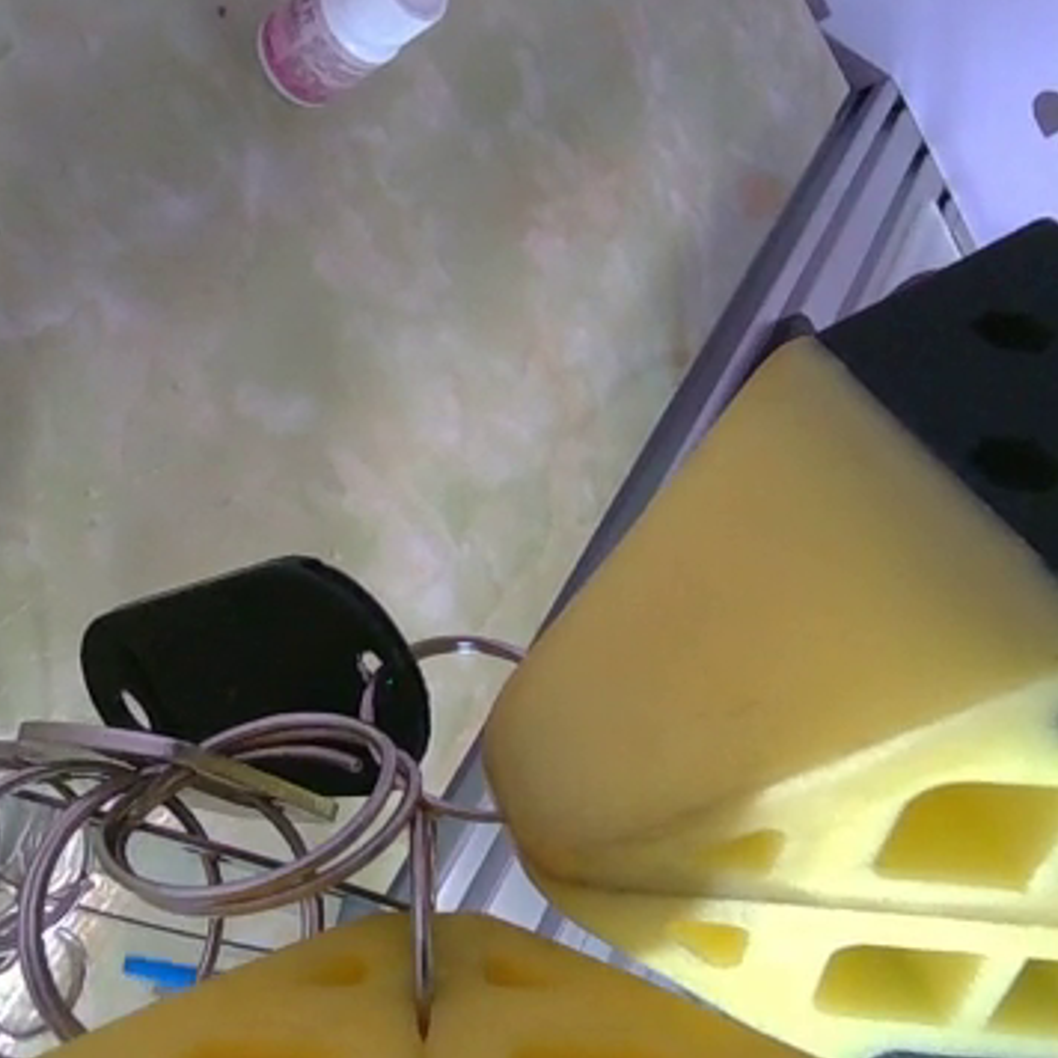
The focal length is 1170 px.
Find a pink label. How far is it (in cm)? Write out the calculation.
Position in the image: (310, 52)
Edges: (274, 10), (336, 89)
Apparent span = sqrt((336 - 274)**2 + (89 - 10)**2) = 100 px
Real span ~ 2.7 cm
Depth = focal length * real span / apparent span = 1170 * 2.7 / 100 = 31.6 cm
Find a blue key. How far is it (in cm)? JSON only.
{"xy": [158, 967], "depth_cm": 26.3}
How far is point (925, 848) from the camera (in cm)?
7.7
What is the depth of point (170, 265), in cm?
29.7
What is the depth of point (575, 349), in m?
0.403
